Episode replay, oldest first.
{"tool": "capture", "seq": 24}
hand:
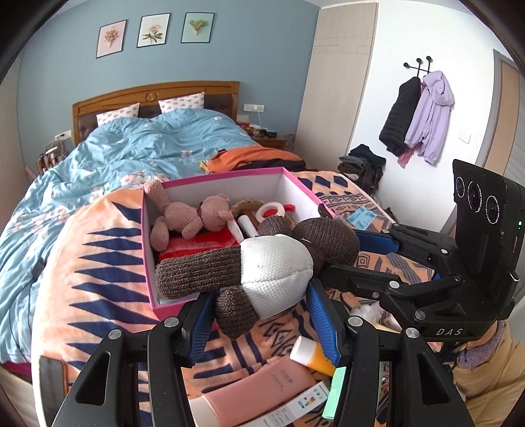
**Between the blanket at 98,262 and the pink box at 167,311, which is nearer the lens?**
pink box

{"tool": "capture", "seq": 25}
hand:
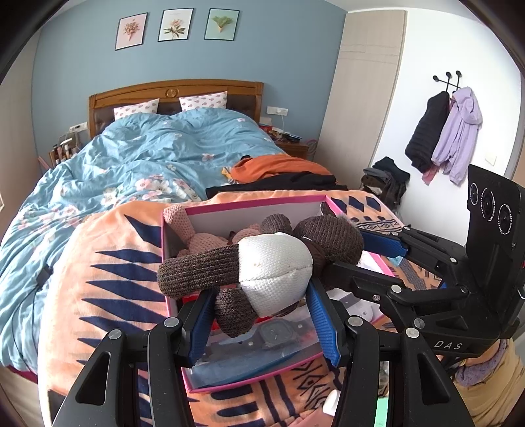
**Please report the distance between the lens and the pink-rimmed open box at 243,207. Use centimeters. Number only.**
32.2

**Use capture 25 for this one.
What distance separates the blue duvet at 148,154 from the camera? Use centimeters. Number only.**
85.2

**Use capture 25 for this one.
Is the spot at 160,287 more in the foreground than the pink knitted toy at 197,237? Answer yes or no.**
Yes.

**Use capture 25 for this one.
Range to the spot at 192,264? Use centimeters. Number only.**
10.0

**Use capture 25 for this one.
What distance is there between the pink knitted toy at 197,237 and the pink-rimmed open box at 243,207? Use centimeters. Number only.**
8.7

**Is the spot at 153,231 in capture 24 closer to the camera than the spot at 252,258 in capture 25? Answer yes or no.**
No.

